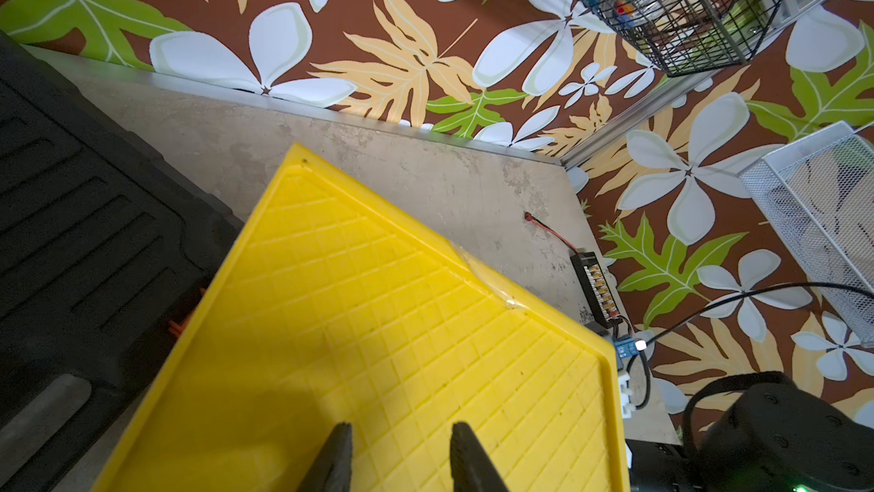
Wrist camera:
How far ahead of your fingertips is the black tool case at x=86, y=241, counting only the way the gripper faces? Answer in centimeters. 11.5
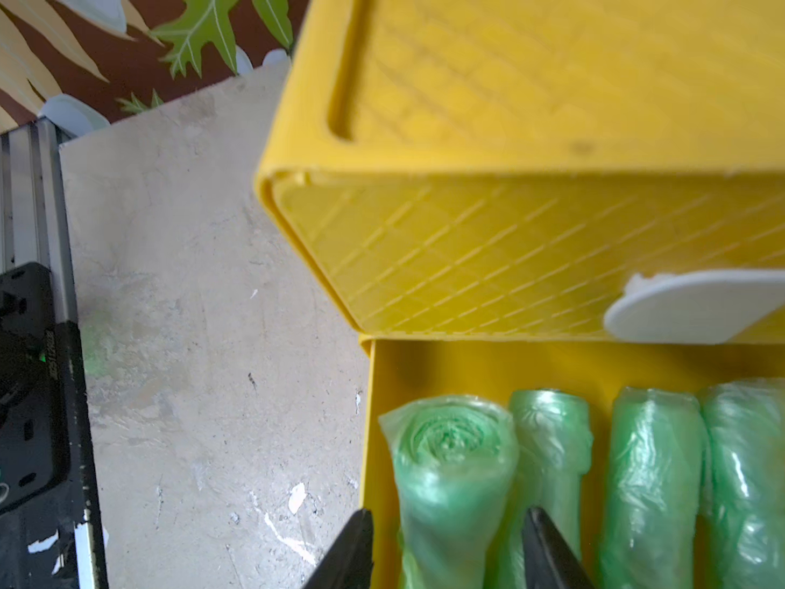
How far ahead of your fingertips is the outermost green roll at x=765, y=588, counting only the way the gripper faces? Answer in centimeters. 1.6
